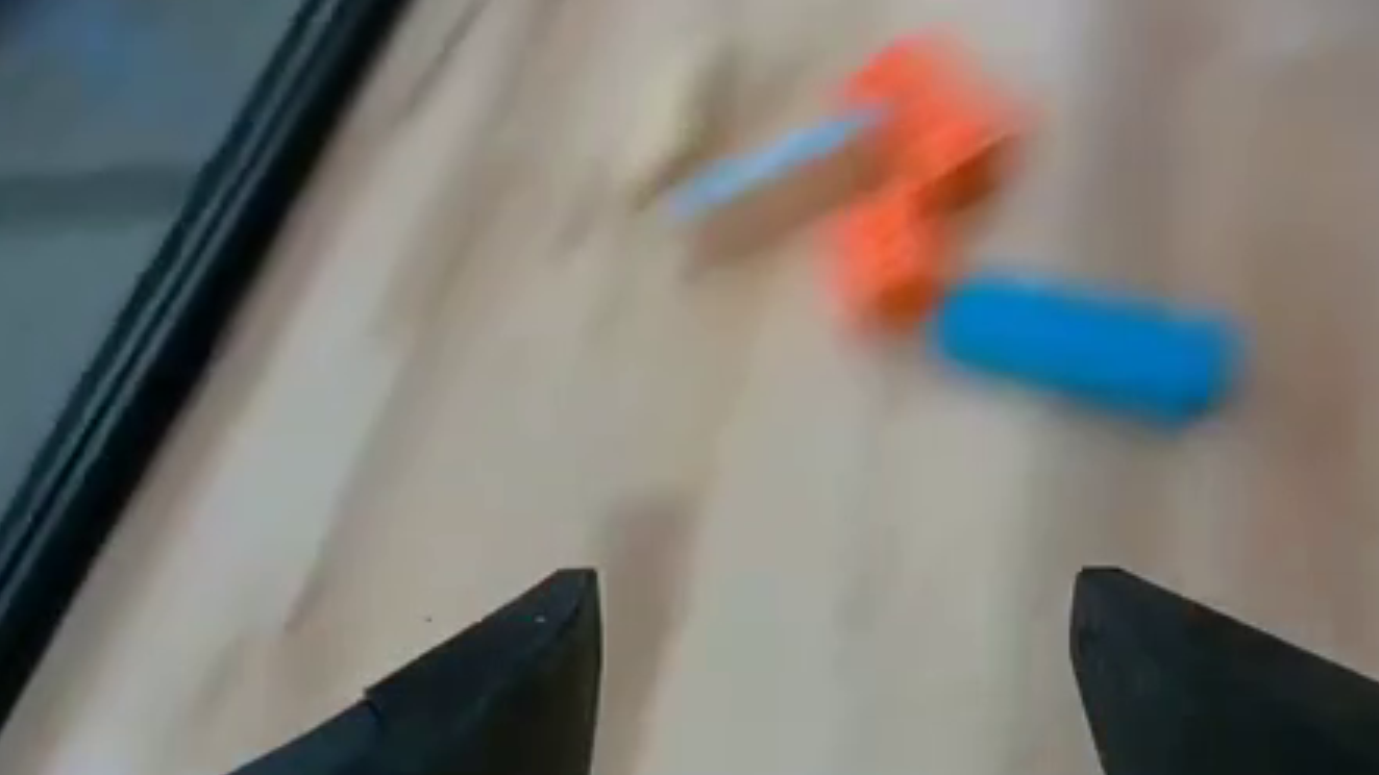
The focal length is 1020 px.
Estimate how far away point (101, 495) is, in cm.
35.9
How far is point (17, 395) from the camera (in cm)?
178.5
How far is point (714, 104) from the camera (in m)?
0.39
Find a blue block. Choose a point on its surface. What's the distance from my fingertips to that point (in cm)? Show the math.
Where the fingertips would meet: at (834, 620), depth ≈ 11.0 cm
Blue block: at (1146, 357), depth ≈ 26.5 cm
Forward = object depth - fingertip depth = 26.5 - 11.0 = 15.5 cm
Right of the fingertips ≈ 9.6 cm
Down from the fingertips ≈ -4.1 cm
Distance = sqrt(forward^2 + right^2 + down^2) = sqrt(15.5^2 + 9.6^2 + (-4.1)^2) = 18.7 cm
